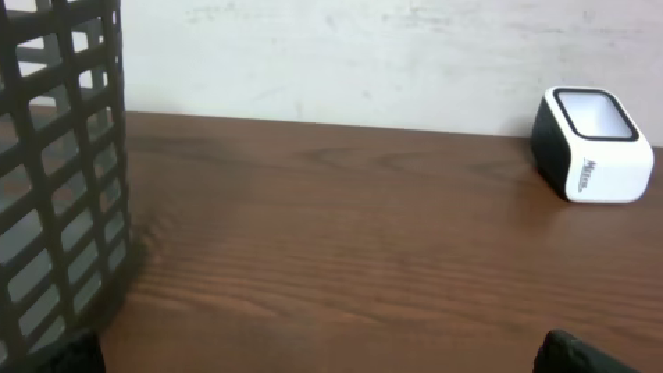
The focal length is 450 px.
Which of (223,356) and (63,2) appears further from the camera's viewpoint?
(223,356)

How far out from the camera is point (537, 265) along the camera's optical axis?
39.0 cm

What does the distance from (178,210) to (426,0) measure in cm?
37.3

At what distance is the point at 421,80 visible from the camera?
23.35 inches

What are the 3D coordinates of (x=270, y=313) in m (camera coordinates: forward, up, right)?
(0.322, -0.092, -0.044)

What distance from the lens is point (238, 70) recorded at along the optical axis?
592mm

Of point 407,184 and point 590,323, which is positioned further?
point 407,184

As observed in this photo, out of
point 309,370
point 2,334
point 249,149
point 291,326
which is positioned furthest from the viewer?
point 249,149

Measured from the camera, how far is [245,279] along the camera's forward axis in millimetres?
352

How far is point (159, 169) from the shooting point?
0.492 m

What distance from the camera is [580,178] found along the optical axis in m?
0.469

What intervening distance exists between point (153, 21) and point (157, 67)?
59 mm

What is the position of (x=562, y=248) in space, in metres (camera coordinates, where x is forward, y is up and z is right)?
(0.413, -0.056, 0.209)

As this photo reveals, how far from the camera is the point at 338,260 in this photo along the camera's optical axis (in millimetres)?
378

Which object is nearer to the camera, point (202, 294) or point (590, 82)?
point (202, 294)

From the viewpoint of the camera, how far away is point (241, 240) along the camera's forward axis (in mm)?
394

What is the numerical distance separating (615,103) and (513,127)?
134 millimetres

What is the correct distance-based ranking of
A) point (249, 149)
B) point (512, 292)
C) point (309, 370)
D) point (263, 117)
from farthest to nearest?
1. point (263, 117)
2. point (249, 149)
3. point (512, 292)
4. point (309, 370)

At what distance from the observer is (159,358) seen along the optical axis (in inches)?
11.13

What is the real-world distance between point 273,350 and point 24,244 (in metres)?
0.163

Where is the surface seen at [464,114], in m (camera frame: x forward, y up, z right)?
(0.618, 0.097, 0.179)

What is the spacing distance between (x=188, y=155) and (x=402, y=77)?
0.287 meters

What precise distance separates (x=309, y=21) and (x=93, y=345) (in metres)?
0.524
